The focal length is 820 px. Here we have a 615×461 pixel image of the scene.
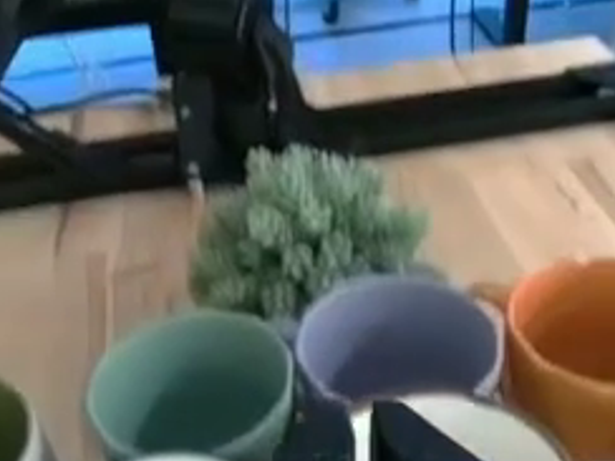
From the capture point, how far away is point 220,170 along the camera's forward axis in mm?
721

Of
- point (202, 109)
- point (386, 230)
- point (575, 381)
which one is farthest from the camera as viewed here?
point (202, 109)

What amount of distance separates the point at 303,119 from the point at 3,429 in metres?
0.45

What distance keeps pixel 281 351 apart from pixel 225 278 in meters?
0.12

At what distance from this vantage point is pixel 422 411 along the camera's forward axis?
0.974ft

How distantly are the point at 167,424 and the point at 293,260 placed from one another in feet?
0.37

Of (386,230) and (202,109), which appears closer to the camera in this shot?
(386,230)

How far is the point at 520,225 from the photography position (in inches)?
25.83

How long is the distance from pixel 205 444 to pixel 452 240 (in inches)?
12.38

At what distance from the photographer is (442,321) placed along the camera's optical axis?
378 millimetres

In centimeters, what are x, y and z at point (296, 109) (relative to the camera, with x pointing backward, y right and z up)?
(-73.8, -1.0, 10.6)

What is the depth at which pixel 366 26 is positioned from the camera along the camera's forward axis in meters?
3.12

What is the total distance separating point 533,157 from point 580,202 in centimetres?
7.7

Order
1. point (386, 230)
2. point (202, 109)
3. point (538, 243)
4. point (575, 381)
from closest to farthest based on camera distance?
point (575, 381)
point (386, 230)
point (538, 243)
point (202, 109)

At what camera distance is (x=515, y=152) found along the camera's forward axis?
0.75 meters

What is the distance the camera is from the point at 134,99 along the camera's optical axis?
89.0cm

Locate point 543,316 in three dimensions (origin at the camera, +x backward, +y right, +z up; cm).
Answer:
(-38.7, 11.1, -4.1)

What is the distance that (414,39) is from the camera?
3.01 m

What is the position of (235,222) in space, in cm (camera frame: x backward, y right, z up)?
(-47.7, -4.2, 0.4)

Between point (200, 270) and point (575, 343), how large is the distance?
206mm

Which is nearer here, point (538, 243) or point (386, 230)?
point (386, 230)

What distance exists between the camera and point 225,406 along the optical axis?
388 mm
